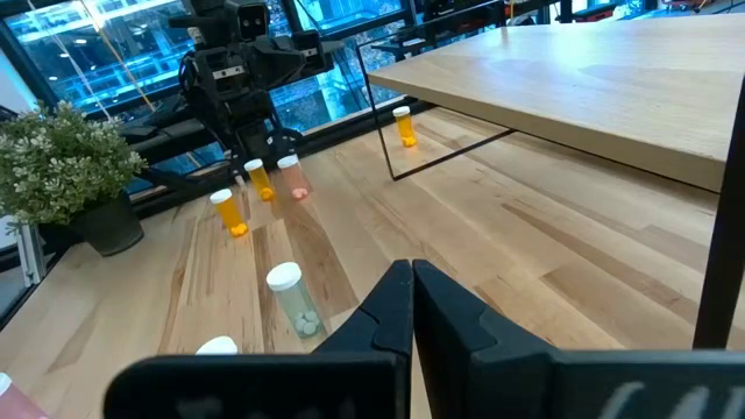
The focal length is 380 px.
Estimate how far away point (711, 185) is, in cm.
13.1
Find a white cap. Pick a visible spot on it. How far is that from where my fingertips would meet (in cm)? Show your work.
Where the fingertips would meet: pixel (416, 273), depth ≈ 10.9 cm
White cap: pixel (285, 274), depth ≈ 28.9 cm
Ahead = object depth - fingertip depth = 28.9 - 10.9 = 18.0 cm
Right of the fingertips ≈ -8.3 cm
Down from the fingertips ≈ 3.1 cm
Straight-line distance = sqrt(ahead^2 + right^2 + down^2) = sqrt(18.0^2 + (-8.3)^2 + 3.1^2) = 20.1 cm
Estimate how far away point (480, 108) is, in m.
0.248
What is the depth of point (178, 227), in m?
0.587
